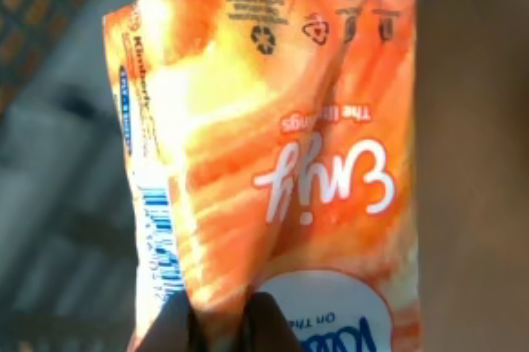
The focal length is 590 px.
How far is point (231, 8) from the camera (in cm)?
8.8
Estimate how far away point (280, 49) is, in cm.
8.9
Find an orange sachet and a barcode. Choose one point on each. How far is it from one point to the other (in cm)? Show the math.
Orange sachet: pixel (262, 69), depth ≈ 8.7 cm
Barcode: pixel (157, 202), depth ≈ 9.1 cm
Offset in the image plane ≈ 2.6 cm
Depth offset = 9.1 - 8.7 = 0.4 cm
Straight-line distance = √(offset in the image plane² + depth offset²) = √(2.6² + 0.4²) = 2.6 cm
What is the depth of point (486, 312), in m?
0.335
